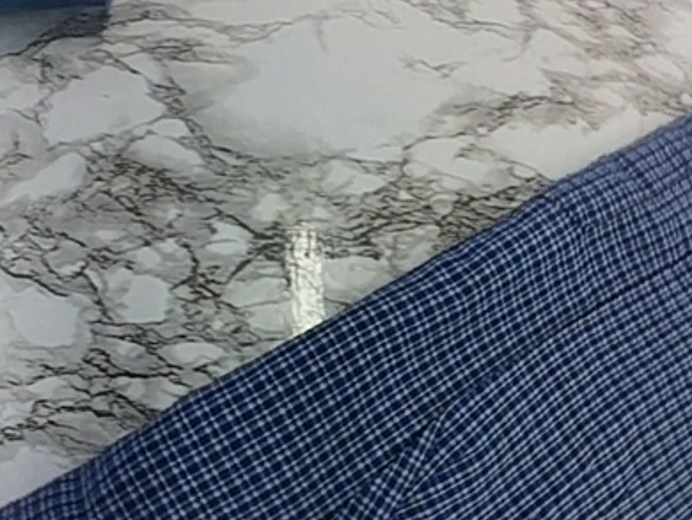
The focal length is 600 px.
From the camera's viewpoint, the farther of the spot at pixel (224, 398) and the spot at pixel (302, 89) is the spot at pixel (302, 89).
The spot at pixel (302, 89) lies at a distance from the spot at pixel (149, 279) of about 118 millimetres.
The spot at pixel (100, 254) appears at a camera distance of 244 millimetres.
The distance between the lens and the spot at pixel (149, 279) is 245 millimetres.
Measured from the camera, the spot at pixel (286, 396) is 230 millimetres away.
